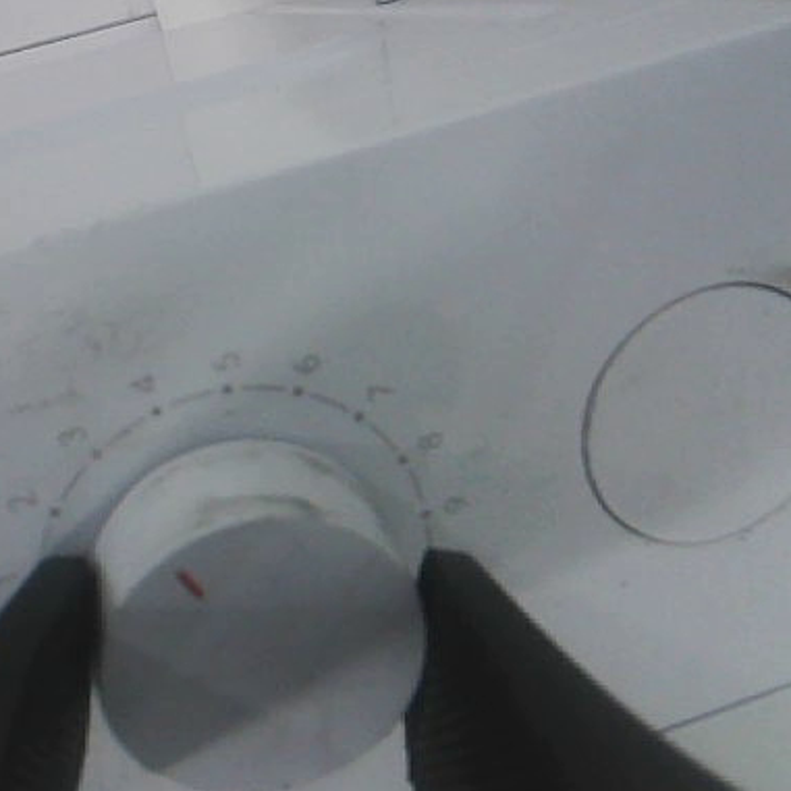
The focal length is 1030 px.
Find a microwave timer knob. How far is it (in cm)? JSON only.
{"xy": [243, 673], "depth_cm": 11.0}
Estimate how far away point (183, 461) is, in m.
0.117
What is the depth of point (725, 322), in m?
0.126
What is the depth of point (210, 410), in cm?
11.7
